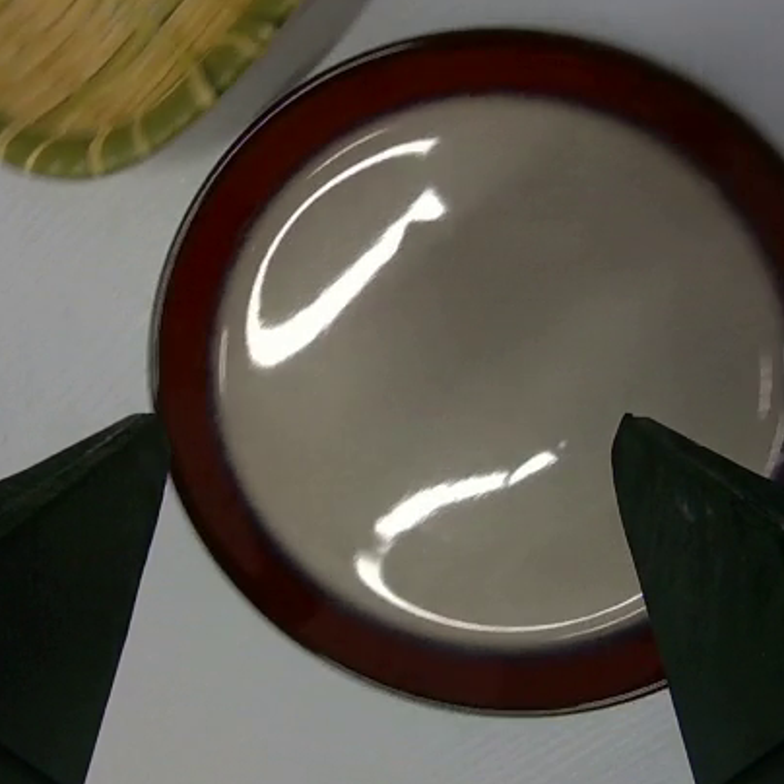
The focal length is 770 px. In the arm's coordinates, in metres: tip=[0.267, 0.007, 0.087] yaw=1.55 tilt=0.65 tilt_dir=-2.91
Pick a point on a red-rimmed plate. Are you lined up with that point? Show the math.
Red-rimmed plate: at (484, 243)
Where the gripper would land if it went straight down: (443, 333)
Error right in the picture ≈ 0.011 m
Error up in the picture ≈ 0.027 m
Picture right, in the arm's axes = (cos(yaw), sin(yaw)) = (cos(1.55), sin(1.55)) = (0.021, 1.000)
Picture up, in the arm's axes = (-sin(yaw), cos(yaw)) = (-1.000, 0.021)
Move = error right * picture right + error up * picture up = 0.011 * (0.021, 1.000) + 0.027 * (-1.000, 0.021) = (-0.027, 0.012) m
Target = tip + move = (0.267, 0.007) + (-0.027, 0.012) = (0.240, 0.019) m
Distance to move = sqrt((-0.027)^2 + 0.012^2) = 0.030 m
Lined up (within 0.02 m)? 0.030 >= 0.02, so no
